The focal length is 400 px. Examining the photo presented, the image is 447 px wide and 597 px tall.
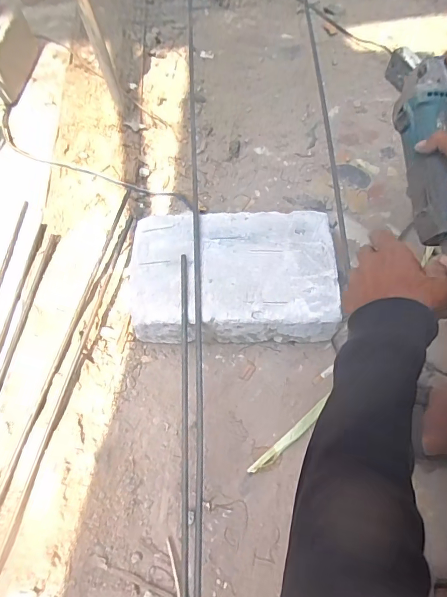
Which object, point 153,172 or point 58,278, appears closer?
point 58,278

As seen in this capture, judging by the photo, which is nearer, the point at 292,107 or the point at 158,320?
the point at 158,320

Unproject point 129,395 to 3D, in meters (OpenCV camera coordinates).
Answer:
(-0.151, 0.158, 0.636)

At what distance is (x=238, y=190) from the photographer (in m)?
0.821

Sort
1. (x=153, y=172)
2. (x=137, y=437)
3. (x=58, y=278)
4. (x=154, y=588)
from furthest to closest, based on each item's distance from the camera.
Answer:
(x=153, y=172)
(x=58, y=278)
(x=137, y=437)
(x=154, y=588)

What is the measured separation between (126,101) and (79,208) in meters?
0.309

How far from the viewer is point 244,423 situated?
0.605 metres

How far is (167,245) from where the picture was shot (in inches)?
25.39

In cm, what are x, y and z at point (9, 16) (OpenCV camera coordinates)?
(-46.4, -60.7, 88.7)

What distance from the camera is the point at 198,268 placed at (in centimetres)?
62.3

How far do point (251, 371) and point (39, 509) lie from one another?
1.162 ft

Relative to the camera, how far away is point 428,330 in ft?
1.020

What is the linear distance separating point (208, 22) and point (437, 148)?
35.17 inches

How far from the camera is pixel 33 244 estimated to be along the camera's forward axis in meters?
0.721

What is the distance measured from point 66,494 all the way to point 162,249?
0.380 metres

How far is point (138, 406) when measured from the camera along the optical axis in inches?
24.77

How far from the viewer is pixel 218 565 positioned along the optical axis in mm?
523

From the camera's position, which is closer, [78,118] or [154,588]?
[154,588]

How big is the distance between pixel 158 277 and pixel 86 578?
42.3 cm

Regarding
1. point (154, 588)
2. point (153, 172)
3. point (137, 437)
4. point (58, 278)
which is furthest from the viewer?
point (153, 172)

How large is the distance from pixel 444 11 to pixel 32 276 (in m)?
1.190

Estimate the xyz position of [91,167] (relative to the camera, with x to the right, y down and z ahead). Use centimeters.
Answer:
(-27.1, -26.6, 82.9)

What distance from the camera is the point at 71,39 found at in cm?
101.2
